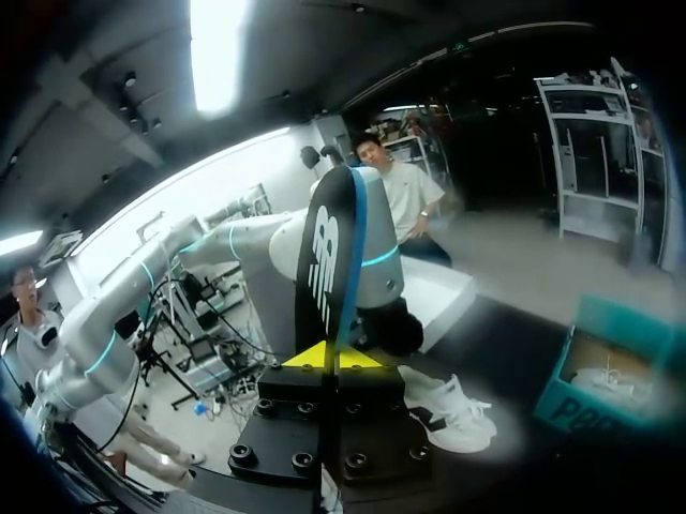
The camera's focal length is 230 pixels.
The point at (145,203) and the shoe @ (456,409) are 543.9 cm apart.
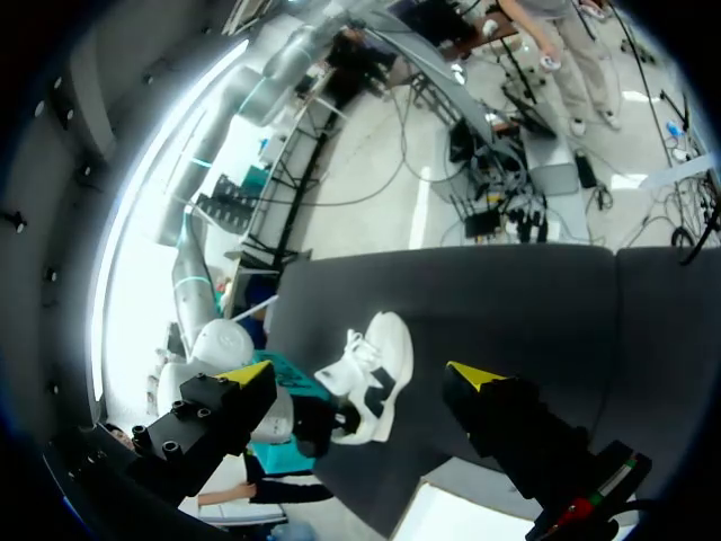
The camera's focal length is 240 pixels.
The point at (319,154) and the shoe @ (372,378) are 402.2 cm apart.
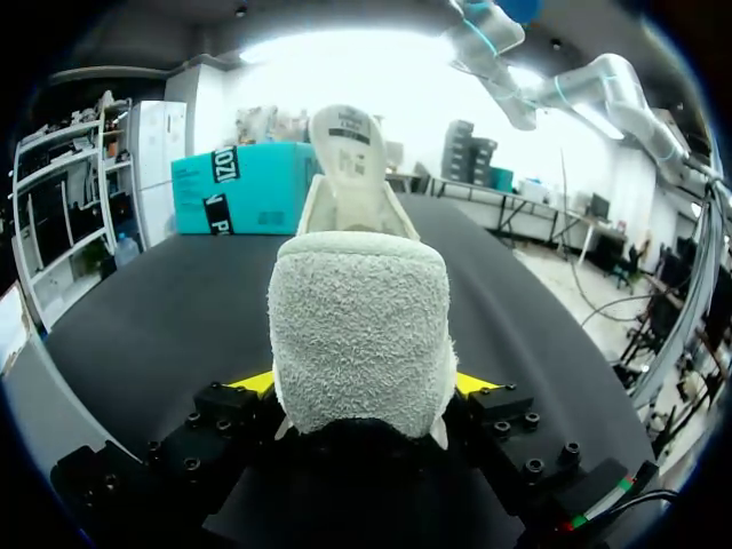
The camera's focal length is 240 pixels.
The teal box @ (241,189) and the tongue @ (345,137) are 30.4 cm apart.
